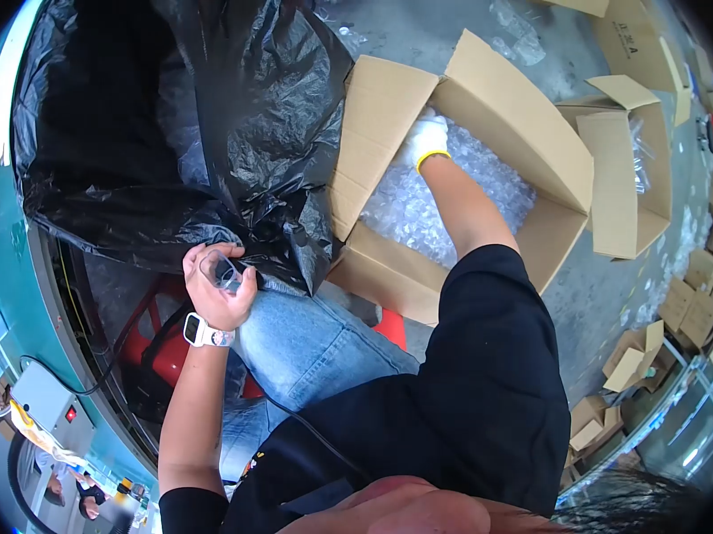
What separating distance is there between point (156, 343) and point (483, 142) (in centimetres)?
103.6

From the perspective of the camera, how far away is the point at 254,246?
0.398 metres

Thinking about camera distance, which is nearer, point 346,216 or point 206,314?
point 206,314

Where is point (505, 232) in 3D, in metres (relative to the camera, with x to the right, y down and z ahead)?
(0.192, -0.045, 0.314)

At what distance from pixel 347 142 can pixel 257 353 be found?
0.387 meters

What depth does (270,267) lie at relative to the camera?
1.191ft

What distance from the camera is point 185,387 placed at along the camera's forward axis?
288mm

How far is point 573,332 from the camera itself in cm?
124.5

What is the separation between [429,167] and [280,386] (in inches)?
17.22

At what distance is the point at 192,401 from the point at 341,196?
40.5 centimetres

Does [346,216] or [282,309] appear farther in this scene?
[346,216]

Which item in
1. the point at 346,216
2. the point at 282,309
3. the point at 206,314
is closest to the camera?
the point at 206,314

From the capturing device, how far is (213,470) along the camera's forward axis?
0.873 feet

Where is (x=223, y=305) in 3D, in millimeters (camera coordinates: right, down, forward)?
(-167, 48, 314)

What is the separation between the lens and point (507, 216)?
0.697m

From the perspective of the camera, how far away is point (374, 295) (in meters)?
0.637

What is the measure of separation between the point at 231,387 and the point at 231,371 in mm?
53

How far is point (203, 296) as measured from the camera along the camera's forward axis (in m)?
0.302

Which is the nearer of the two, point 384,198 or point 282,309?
point 282,309

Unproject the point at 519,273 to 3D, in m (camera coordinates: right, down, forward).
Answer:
(0.182, 0.006, 0.268)

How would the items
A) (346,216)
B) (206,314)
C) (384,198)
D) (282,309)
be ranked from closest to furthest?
(206,314)
(282,309)
(346,216)
(384,198)

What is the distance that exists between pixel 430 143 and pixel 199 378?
55.0 cm

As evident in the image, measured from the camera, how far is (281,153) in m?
0.409
